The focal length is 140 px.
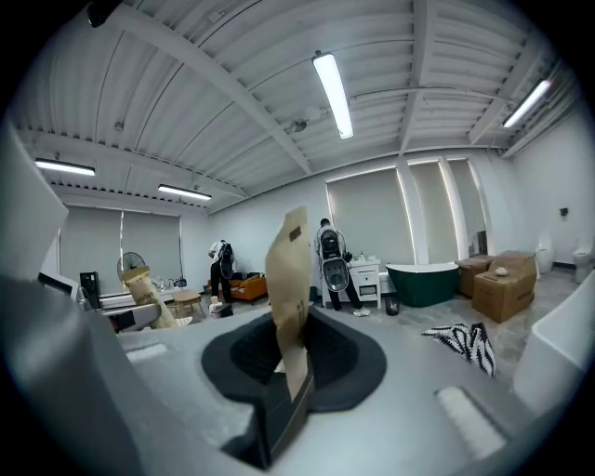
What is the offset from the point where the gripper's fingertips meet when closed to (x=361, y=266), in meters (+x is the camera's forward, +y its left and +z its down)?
(2.066, -1.043, 0.415)

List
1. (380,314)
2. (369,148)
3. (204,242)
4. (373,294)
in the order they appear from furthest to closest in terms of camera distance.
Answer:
1. (204,242)
2. (369,148)
3. (373,294)
4. (380,314)

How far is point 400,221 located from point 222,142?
3.581 m

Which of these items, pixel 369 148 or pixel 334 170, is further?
pixel 334 170

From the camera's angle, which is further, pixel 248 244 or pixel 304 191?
pixel 248 244

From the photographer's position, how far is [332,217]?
120.15 inches

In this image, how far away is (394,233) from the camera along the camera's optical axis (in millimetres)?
2539

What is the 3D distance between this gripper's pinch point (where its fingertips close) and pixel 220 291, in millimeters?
4229

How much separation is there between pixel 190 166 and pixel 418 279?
14.535ft

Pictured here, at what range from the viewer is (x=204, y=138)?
165.9cm

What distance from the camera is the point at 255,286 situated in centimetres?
321.9

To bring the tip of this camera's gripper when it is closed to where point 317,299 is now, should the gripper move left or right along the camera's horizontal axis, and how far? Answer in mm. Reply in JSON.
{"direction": "right", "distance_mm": 423}

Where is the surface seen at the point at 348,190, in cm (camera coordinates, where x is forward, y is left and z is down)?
(294.3, -111.4, -106.7)

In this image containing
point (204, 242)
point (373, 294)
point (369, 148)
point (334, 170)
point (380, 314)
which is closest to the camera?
point (380, 314)

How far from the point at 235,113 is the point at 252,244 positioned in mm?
3115

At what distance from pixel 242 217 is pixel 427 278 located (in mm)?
4551

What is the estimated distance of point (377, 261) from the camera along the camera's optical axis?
82.51 inches

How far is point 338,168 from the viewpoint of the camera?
2976 mm

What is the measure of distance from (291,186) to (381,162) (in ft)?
7.158

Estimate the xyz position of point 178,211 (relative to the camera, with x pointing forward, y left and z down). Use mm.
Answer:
(3704, 3898, -859)

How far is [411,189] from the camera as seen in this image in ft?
7.536

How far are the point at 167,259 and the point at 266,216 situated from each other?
133.28 inches

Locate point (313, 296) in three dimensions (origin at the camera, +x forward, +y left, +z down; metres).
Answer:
(2.830, -0.329, 1.231)

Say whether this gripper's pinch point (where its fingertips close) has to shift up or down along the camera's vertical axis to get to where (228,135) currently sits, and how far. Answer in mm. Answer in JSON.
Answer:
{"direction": "up", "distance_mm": 1627}

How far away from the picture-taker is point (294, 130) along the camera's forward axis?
57.29 inches

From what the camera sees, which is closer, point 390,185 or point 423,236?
point 423,236

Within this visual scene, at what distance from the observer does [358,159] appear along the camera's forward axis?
2.508 metres
